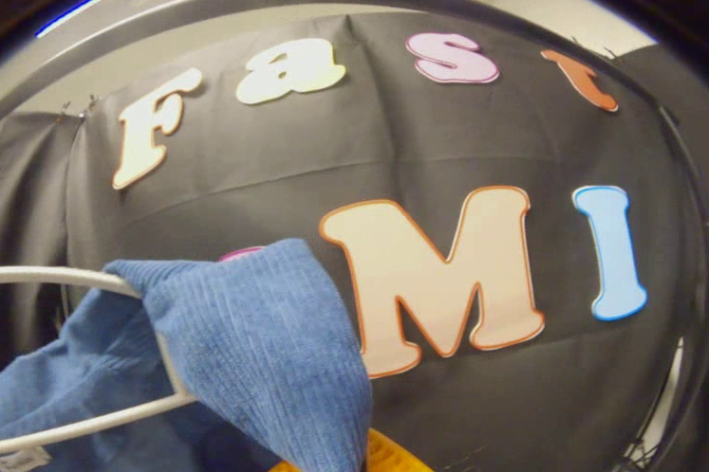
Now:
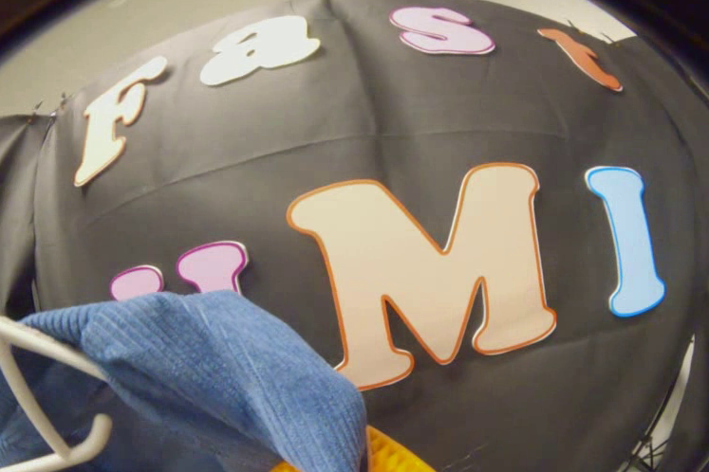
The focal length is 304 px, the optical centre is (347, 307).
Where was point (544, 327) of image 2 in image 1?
[533, 327]
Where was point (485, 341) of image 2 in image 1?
[481, 338]
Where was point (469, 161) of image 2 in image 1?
[471, 184]
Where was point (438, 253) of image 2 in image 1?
[442, 262]
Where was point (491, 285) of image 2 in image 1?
[486, 290]
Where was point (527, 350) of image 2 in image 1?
[518, 347]
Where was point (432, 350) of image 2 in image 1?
[436, 344]
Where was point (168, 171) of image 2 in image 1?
[209, 181]
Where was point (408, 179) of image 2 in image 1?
[419, 199]
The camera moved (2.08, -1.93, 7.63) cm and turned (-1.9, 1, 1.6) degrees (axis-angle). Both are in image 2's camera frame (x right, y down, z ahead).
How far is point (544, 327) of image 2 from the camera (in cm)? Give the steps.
Match in image 1: (533, 327)
Lens distortion: too large to triangulate
Depth by eye ≈ 37.4 cm
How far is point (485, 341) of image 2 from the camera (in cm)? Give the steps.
Match in image 1: (481, 338)
Lens distortion: too large to triangulate
Depth by eye ≈ 38.2 cm
